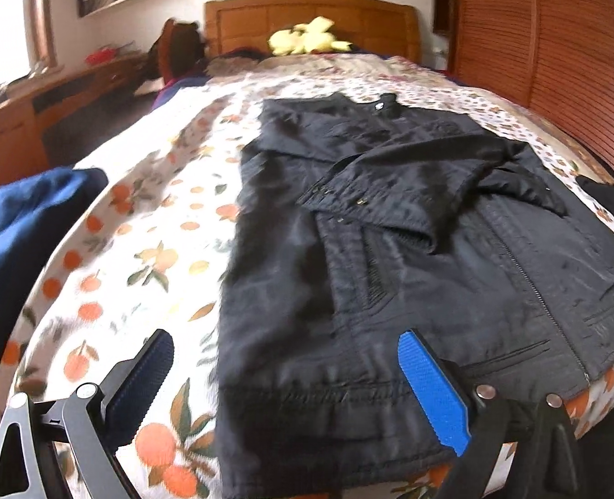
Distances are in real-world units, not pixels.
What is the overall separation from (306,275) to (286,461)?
11.2 centimetres

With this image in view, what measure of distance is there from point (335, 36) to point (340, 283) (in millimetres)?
1908

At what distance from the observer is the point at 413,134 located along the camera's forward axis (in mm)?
413

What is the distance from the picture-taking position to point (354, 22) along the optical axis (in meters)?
1.40

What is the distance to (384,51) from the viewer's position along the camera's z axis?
151.4 centimetres

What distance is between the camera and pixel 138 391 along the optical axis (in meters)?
0.07

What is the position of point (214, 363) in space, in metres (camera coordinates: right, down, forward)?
(-0.048, 0.060, 0.132)

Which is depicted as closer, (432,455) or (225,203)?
(432,455)

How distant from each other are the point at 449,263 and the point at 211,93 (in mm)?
947

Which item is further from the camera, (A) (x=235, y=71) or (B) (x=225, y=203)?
(A) (x=235, y=71)

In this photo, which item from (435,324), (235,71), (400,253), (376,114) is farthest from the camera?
(235,71)

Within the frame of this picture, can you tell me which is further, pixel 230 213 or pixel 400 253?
pixel 230 213

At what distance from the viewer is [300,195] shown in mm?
291

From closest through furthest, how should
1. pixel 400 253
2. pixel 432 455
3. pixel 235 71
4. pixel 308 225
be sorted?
pixel 432 455 → pixel 400 253 → pixel 308 225 → pixel 235 71

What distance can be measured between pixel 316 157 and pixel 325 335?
0.852 feet

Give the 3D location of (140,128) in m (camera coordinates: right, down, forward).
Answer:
(-0.413, -0.310, 0.565)

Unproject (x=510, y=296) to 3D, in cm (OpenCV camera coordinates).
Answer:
(15.2, 3.3, 16.4)

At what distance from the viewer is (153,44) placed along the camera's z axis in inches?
50.10

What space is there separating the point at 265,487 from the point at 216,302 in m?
0.11

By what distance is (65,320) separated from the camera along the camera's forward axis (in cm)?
14.2

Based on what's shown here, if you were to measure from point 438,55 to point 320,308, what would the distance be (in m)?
2.34

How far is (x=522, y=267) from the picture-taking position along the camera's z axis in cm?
19.6

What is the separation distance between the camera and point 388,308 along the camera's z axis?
160 millimetres
